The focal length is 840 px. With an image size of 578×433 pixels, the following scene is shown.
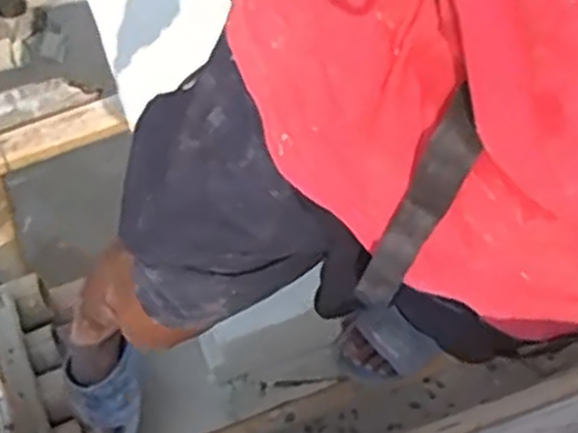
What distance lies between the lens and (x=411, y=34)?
1.307ft

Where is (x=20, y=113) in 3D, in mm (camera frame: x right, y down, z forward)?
(-445, -170, 1401)

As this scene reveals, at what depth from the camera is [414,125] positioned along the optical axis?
1.391 feet

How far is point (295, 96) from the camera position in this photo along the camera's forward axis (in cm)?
48.9

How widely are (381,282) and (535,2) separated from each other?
27.7 cm

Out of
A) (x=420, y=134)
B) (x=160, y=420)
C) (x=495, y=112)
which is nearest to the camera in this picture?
(x=495, y=112)

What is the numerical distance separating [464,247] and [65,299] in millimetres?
939

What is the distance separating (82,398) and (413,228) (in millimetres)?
735

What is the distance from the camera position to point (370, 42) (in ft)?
1.438

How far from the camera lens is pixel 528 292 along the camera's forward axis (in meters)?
0.488

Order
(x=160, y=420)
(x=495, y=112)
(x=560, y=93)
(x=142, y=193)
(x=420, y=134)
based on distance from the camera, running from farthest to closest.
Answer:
(x=160, y=420), (x=142, y=193), (x=420, y=134), (x=495, y=112), (x=560, y=93)

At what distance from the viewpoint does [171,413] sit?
1233 mm

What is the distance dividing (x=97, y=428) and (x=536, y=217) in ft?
2.701

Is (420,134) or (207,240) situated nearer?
(420,134)

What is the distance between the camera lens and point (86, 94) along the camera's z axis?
141.9 centimetres

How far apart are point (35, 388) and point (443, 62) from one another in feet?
3.097

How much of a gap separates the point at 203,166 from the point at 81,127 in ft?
2.945

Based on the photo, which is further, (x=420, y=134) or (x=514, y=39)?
(x=420, y=134)

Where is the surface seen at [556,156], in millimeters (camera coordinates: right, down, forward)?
(100, -22, 317)

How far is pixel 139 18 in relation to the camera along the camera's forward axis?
1.242m

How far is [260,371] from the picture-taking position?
1.211m

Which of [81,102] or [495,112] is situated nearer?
[495,112]

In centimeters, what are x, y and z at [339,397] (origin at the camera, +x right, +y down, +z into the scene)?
(7.6, 26.9, 123.7)
